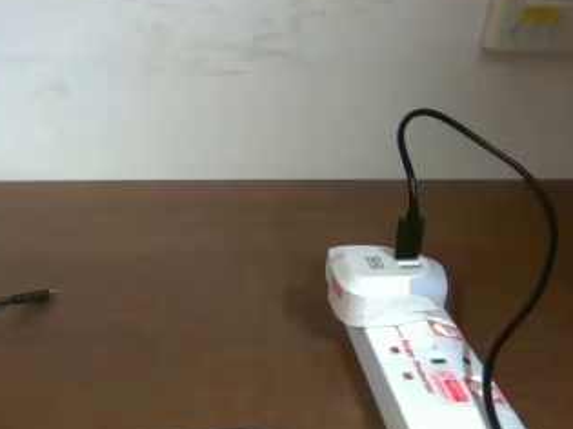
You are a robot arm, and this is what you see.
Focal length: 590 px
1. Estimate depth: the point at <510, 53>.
62.5 centimetres.
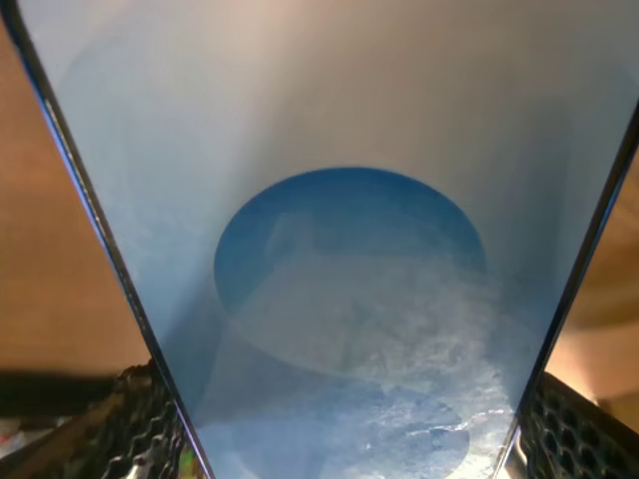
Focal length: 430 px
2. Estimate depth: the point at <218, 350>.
8.2 centimetres.
